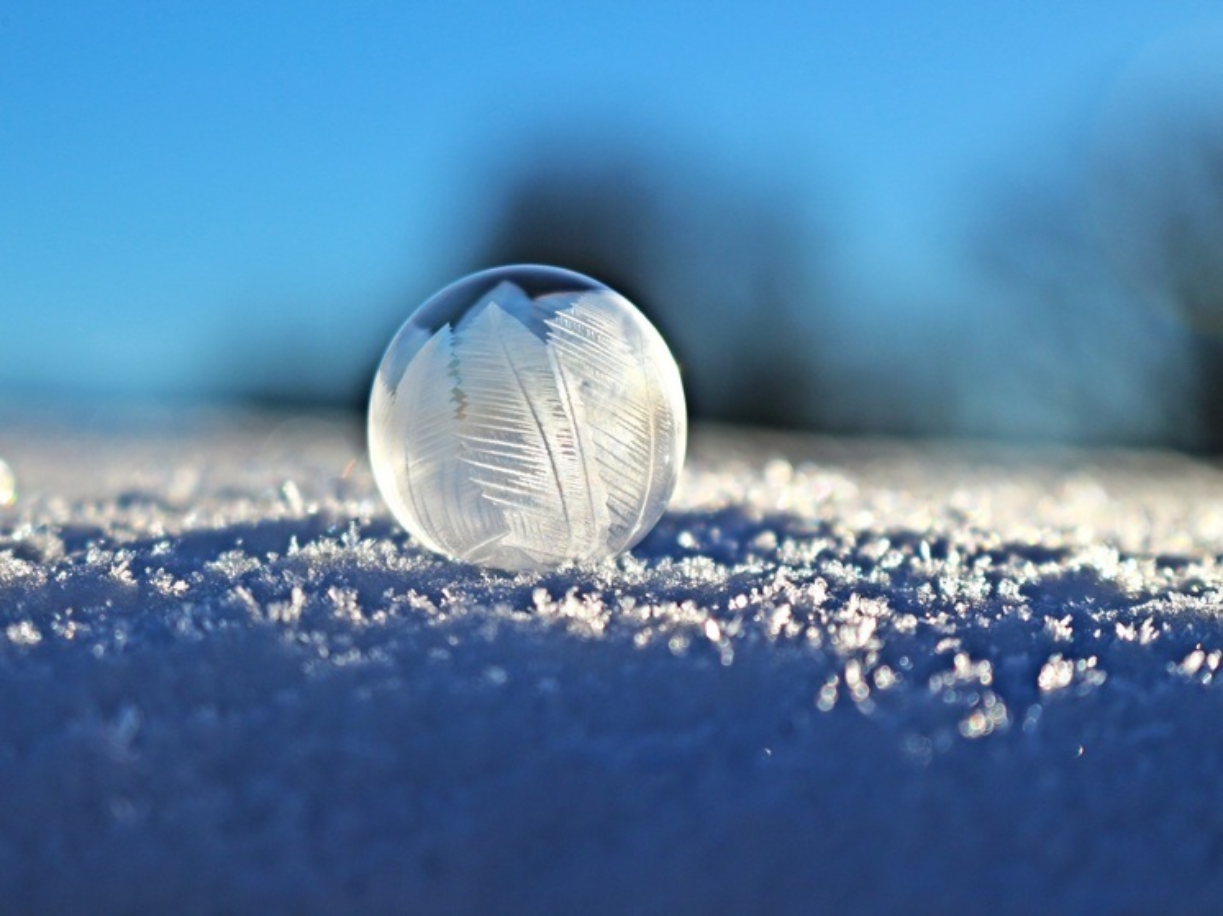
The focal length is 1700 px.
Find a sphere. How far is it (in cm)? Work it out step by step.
Location: (527, 420)
Edge pixels: (369, 420), (684, 423)
Apparent size = sqrt((684 - 369)**2 + (423 - 420)**2) = 315 px
Real size ~ 4.0 cm
Distance = focal length * real size / apparent size = 1700 * 4.0 / 315 = 21.6 cm
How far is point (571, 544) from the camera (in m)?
0.22
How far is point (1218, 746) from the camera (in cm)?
17.4
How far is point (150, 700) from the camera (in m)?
0.17
